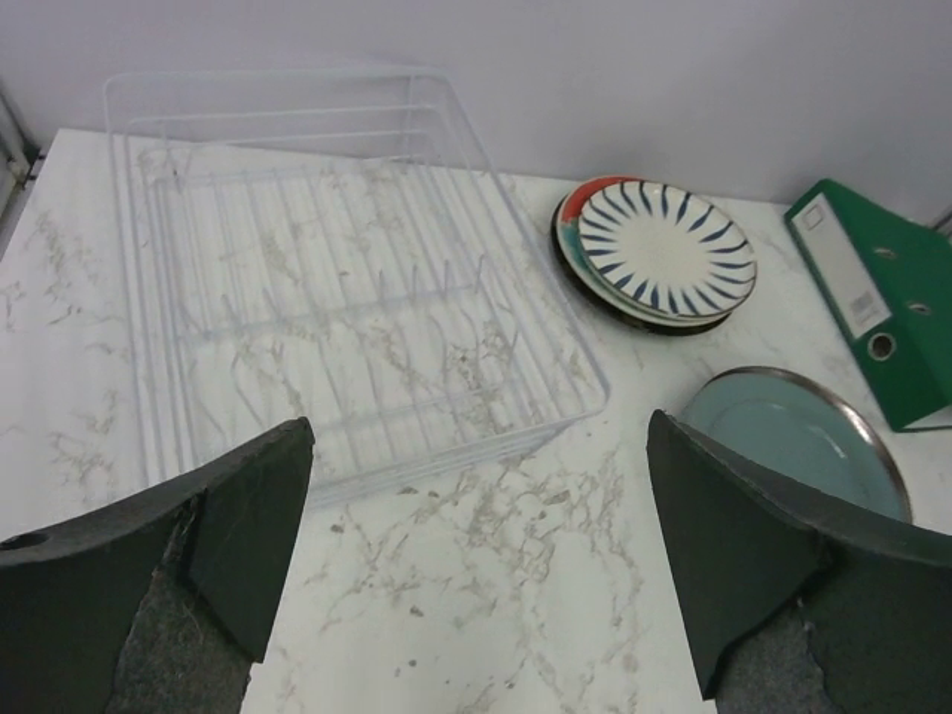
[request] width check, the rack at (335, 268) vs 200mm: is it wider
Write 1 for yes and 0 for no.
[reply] 1
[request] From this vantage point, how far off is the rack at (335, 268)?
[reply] roughly 57.3cm
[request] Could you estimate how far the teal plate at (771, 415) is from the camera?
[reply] roughly 56.6cm
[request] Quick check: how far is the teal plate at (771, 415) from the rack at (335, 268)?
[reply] roughly 45.0cm
